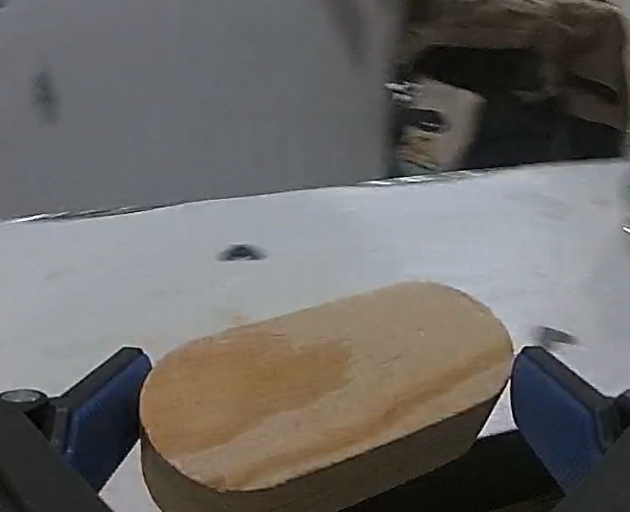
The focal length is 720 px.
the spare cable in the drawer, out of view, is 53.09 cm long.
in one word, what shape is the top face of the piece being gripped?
oval
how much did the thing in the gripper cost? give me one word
unknown
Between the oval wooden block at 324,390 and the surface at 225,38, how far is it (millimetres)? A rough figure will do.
1027 mm.
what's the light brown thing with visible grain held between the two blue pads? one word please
block
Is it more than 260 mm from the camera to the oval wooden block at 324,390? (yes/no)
No.
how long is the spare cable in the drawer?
the spare cable is 53.09 cm long.
